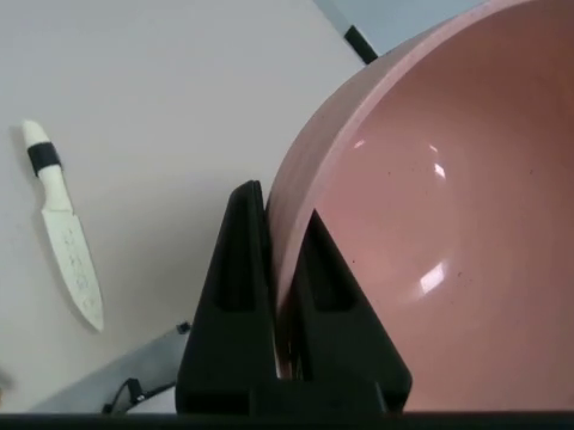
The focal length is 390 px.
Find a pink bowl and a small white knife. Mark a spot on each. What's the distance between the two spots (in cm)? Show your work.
Pink bowl: at (453, 163), depth ≈ 15.4 cm
Small white knife: at (63, 225), depth ≈ 33.3 cm
Offset across the image ≈ 23.8 cm
Depth offset = 33.3 - 15.4 = 17.9 cm
Distance = sqrt(offset across the image^2 + depth offset^2) = sqrt(23.8^2 + 17.9^2) = 29.8 cm
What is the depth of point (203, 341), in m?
0.07
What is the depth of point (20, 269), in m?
0.31
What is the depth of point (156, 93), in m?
0.46
